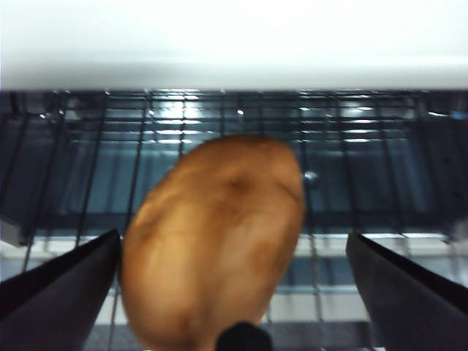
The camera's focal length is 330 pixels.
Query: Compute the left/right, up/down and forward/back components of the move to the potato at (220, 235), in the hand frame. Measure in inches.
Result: 0.2 to the left, then 0.8 up, then 1.1 back
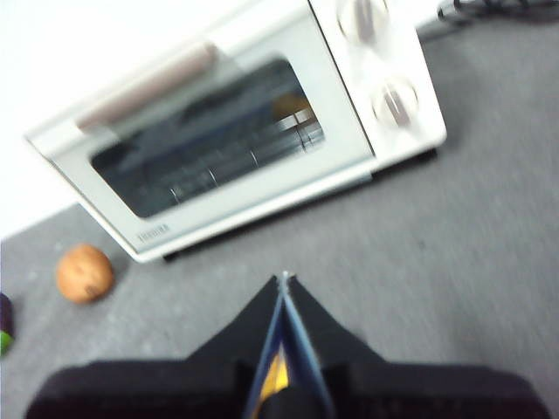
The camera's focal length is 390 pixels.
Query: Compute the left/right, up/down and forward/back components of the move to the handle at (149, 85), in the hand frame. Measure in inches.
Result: 4.3 to the left, then 1.9 up, then 8.5 forward
